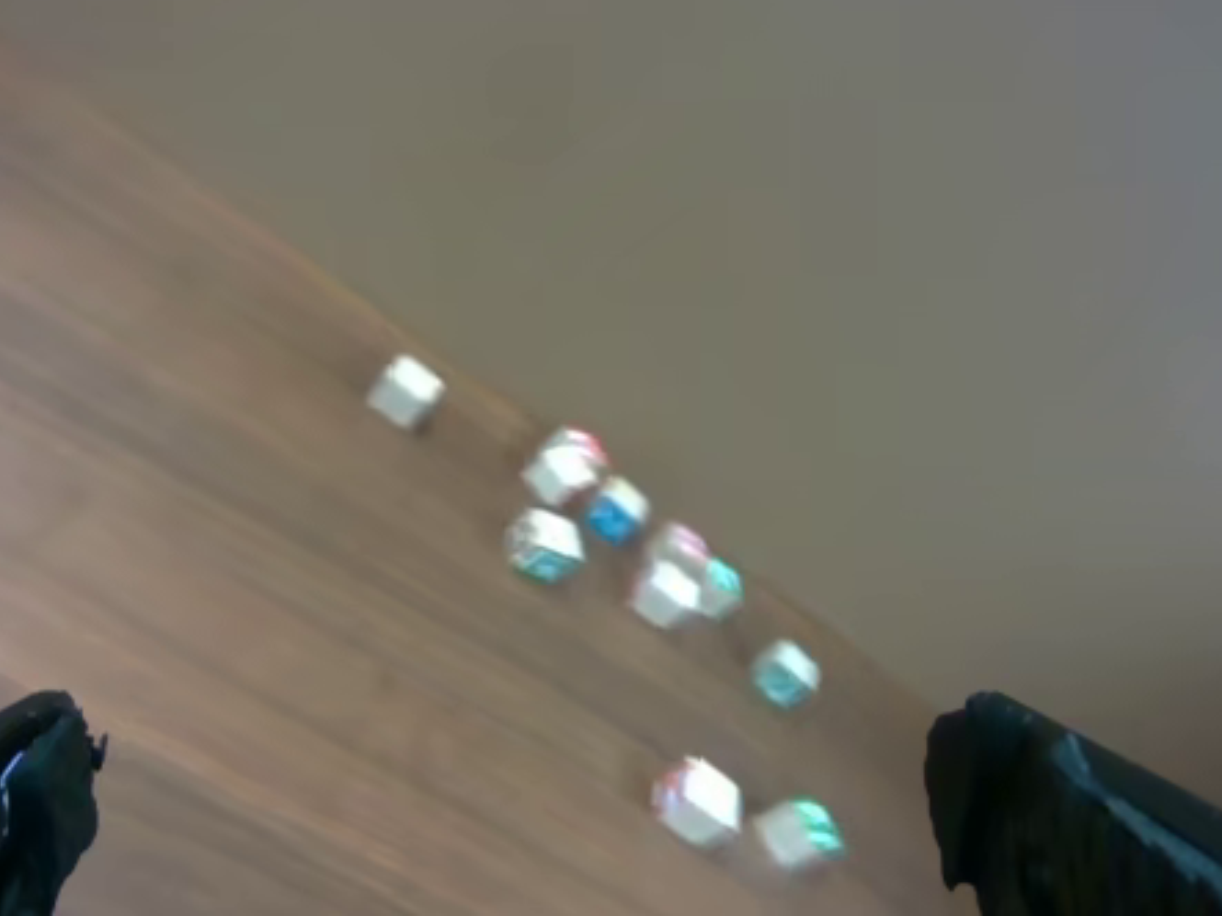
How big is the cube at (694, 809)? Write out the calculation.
Physical span: about 4.2 cm
Endpoints: (673, 831), (726, 778)
Span in pixels = sqrt((726 - 673)^2 + (831 - 778)^2) = 75 px
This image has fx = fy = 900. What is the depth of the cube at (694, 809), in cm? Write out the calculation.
Distance = focal length * physical span / span in pixels = 900 * 4.2 / 75 = 50.4 cm
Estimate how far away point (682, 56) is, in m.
0.538
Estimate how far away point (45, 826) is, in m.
0.086
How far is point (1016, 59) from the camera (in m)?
0.517
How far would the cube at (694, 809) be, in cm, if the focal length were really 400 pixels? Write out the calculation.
Distance = focal length * physical span / span in pixels = 400 * 4.2 / 75 = 22.4 cm
